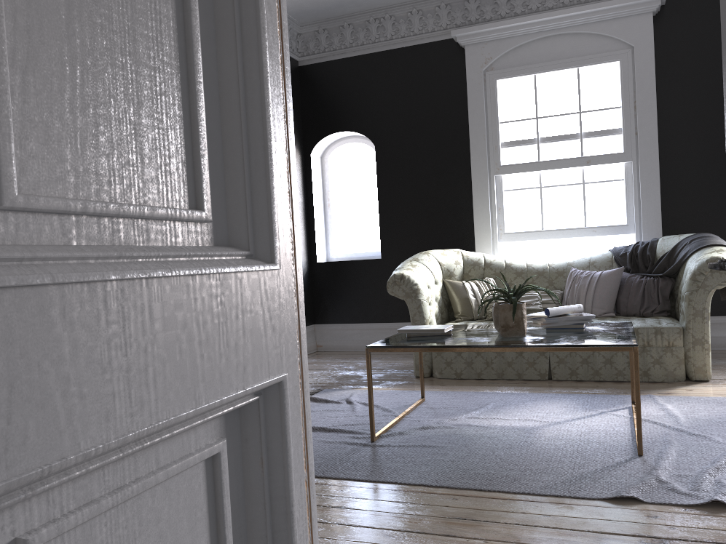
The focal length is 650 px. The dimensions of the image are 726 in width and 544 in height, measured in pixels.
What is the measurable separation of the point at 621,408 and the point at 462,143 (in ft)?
12.5

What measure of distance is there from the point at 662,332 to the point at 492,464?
2481mm

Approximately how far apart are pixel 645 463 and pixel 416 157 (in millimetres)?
4865

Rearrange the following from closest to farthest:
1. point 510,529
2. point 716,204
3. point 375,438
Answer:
point 510,529
point 375,438
point 716,204

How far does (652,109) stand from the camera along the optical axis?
6.34m

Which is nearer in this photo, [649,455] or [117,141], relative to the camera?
[117,141]

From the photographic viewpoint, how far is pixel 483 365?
547 cm

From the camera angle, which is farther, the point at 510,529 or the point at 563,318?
the point at 563,318

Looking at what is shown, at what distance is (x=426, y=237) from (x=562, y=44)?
96.5 inches

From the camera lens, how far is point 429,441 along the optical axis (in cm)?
366

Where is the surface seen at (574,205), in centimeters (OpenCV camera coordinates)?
(219, -69, 673)

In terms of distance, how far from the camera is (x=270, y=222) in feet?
3.07

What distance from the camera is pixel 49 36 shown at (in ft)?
2.08

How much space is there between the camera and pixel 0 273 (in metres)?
0.52

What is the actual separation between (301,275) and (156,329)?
368mm

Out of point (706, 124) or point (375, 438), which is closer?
point (375, 438)

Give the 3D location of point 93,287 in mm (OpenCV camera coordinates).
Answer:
(-256, 15, 611)

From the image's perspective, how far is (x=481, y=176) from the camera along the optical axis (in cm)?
696

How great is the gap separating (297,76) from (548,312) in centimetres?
503

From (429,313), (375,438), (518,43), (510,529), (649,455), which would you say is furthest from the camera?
(518,43)

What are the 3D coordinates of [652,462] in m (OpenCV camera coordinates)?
(1.39, 0.92, 3.10)

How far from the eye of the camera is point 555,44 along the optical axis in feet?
21.9

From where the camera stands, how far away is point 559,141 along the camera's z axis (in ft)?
22.0
